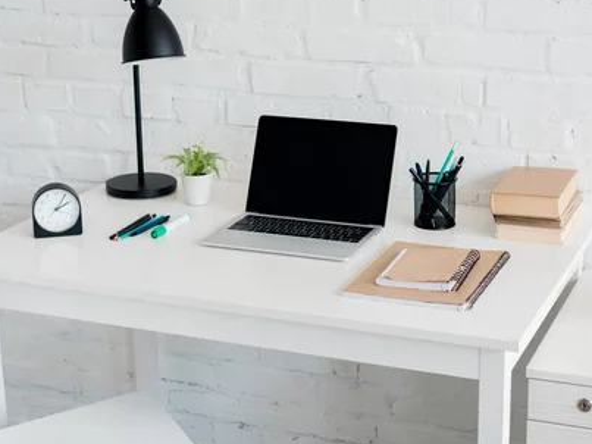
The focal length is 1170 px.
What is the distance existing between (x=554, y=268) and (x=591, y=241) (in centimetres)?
34

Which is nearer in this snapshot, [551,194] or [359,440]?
[551,194]

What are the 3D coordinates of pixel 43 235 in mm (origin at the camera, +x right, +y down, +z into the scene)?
(-475, 26, 2217)

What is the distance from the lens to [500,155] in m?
2.35

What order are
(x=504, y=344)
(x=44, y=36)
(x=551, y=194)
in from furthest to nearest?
(x=44, y=36)
(x=551, y=194)
(x=504, y=344)

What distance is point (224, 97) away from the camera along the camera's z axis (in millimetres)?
2560

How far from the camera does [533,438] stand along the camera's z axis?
1887 mm

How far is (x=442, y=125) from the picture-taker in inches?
93.7

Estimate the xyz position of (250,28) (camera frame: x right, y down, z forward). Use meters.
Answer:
(-0.10, -0.41, 2.49)

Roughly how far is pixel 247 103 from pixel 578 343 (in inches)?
37.2

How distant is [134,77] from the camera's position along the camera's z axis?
2445 mm

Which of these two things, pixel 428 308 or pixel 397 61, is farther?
pixel 397 61

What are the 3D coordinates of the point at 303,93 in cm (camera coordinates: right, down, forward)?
(2, -27, 248)

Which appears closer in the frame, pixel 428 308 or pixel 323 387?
pixel 428 308

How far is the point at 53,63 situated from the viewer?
2.71m

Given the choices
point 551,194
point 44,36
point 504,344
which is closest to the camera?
point 504,344

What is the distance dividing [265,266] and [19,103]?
1.01m

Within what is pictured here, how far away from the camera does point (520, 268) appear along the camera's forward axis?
2002mm

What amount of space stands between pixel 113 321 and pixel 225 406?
862 mm

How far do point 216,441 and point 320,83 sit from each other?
3.11 feet

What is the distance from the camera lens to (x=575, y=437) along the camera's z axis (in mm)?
1855

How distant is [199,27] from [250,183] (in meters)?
0.42

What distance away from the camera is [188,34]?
8.36 feet
